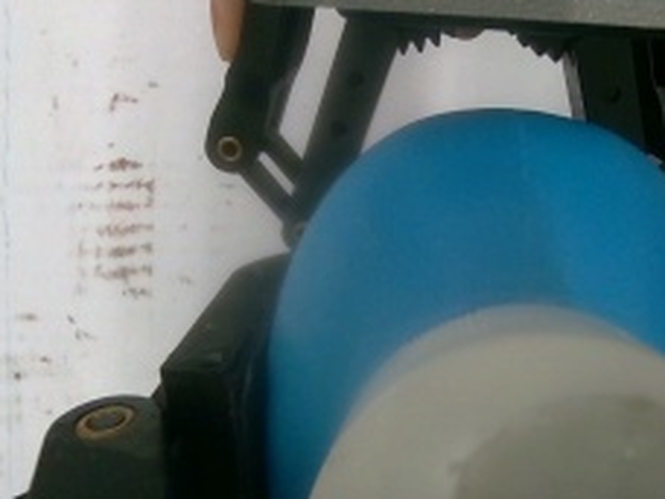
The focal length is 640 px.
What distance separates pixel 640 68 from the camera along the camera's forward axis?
0.460ft

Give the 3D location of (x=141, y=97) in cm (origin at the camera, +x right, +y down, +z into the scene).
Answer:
(-9.7, -7.8, 34.2)

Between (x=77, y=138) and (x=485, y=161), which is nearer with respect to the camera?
(x=485, y=161)

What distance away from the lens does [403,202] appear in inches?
3.05

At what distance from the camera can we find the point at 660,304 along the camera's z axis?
2.77 inches

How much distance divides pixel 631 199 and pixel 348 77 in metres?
0.08

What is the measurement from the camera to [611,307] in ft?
0.22

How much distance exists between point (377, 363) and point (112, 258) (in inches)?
11.84

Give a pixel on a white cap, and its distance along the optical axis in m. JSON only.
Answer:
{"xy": [549, 477], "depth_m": 0.052}

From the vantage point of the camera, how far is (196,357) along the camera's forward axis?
8.0 centimetres

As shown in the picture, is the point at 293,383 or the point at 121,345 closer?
the point at 293,383

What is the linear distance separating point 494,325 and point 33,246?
33.6cm

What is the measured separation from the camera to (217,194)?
339mm

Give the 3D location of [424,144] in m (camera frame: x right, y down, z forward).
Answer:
(0.012, -0.013, 0.081)

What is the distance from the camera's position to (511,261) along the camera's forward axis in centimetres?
6.9

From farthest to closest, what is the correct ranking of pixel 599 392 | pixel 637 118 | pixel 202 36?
pixel 202 36, pixel 637 118, pixel 599 392

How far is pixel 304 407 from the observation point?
0.08 m

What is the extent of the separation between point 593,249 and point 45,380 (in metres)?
0.34
